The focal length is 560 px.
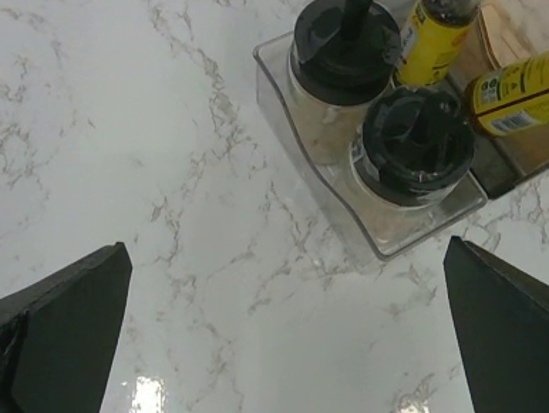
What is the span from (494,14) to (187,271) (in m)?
0.331

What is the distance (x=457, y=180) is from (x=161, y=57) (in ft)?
0.815

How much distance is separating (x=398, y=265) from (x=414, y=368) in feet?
0.224

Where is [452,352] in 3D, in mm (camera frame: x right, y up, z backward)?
(119, -97, -369)

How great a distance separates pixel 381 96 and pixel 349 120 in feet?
0.125

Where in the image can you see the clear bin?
(319, 164)

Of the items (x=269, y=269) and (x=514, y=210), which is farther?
(x=514, y=210)

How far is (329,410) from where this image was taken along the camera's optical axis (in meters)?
0.352

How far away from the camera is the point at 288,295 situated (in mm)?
374

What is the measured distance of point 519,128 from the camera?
348 millimetres

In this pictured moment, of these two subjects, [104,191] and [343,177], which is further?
[104,191]

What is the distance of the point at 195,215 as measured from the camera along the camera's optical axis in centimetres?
38.6

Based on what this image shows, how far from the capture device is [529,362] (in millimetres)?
95

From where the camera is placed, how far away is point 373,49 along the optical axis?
0.994 ft

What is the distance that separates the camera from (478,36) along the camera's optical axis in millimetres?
391

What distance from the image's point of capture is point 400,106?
11.55 inches

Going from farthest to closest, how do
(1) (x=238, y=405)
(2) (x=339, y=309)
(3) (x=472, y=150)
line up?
(2) (x=339, y=309) → (1) (x=238, y=405) → (3) (x=472, y=150)

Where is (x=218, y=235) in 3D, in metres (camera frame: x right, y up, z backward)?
(-0.038, -0.020, -0.383)
